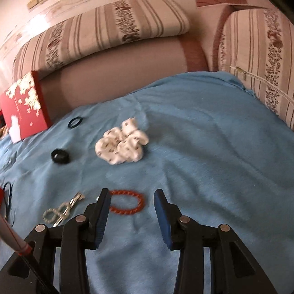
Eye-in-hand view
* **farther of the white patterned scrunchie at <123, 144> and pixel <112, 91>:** pixel <112, 91>
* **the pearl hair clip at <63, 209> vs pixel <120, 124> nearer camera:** the pearl hair clip at <63, 209>
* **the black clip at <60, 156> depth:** 9.8 inches
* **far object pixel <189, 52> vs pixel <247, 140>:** pixel <189, 52>
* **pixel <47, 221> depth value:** 6.7 inches
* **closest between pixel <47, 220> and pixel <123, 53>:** pixel <47, 220>
